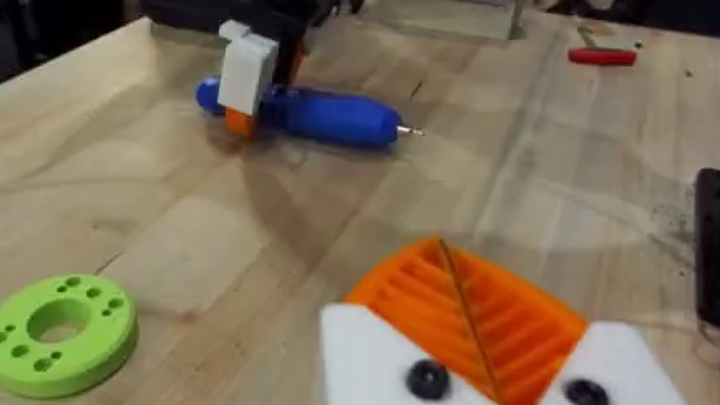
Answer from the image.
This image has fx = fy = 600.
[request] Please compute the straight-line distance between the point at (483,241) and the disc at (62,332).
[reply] 30.9 cm
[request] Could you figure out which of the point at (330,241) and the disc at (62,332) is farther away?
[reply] the point at (330,241)
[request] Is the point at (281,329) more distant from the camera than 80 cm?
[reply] no
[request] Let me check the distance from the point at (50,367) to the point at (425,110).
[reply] 45.3 cm
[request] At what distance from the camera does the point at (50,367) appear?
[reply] 32.4 cm
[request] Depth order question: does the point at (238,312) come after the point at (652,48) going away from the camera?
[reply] no
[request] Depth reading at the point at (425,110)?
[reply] 65.4 cm
